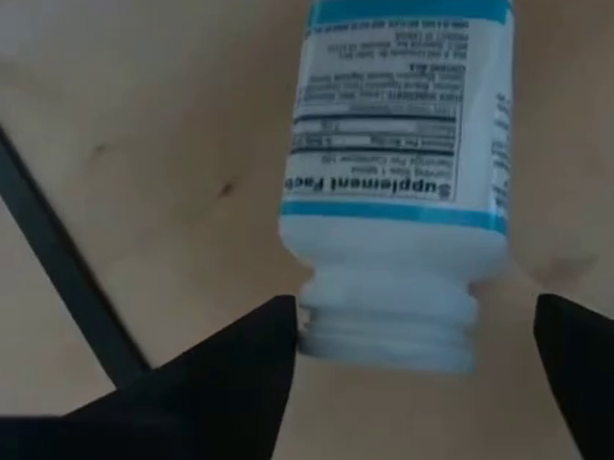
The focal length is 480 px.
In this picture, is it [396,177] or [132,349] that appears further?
[132,349]

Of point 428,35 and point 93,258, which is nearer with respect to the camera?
point 428,35

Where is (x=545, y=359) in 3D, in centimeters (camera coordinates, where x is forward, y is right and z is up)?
(9.4, 5.1, -2.8)

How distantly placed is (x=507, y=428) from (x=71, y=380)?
130mm

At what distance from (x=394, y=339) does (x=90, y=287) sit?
11.2cm

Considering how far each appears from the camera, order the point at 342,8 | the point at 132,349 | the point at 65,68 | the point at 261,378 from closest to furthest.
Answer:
the point at 261,378 < the point at 342,8 < the point at 132,349 < the point at 65,68

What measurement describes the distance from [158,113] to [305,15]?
0.059 metres

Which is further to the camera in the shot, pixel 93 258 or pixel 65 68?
pixel 65 68

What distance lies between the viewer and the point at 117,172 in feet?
0.549

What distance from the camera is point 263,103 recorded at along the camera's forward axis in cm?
15.4

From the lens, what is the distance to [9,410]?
0.162 m

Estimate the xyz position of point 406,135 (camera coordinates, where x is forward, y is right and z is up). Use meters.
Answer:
(0.090, 0.019, 0.018)

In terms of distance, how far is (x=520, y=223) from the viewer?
120mm

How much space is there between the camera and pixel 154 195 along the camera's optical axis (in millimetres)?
161

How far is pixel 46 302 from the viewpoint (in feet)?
0.545

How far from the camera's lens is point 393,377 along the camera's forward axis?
0.123 meters

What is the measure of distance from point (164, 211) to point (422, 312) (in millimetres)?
98

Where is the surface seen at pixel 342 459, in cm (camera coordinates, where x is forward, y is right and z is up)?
(12.4, 0.9, -6.0)

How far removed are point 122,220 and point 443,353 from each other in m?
0.116

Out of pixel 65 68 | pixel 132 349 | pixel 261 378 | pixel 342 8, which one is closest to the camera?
pixel 261 378

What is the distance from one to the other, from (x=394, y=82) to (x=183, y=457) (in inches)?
2.91

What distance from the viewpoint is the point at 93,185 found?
170 millimetres

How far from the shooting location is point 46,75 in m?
0.188
